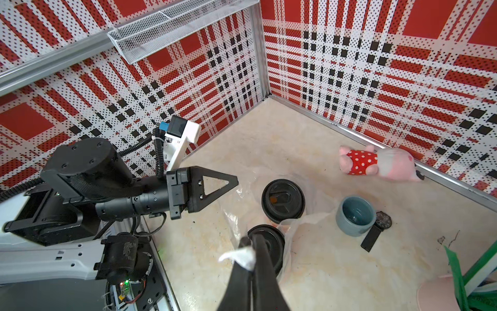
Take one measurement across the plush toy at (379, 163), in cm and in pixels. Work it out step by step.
Physical span ≈ 7.5 cm
Edge pixels: (378, 175), (381, 149)
Apparent span = √((381 − 378)² + (175 − 149)²) = 26 px
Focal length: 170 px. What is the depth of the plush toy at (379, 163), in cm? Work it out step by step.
Depth = focal length × physical span / apparent span = 170 × 7.5 / 26 = 49.0 cm
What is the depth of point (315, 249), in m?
0.447
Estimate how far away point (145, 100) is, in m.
0.576
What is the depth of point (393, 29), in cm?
42.7
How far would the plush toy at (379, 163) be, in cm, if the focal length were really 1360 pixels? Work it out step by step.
Depth = focal length × physical span / apparent span = 1360 × 7.5 / 26 = 392.3 cm
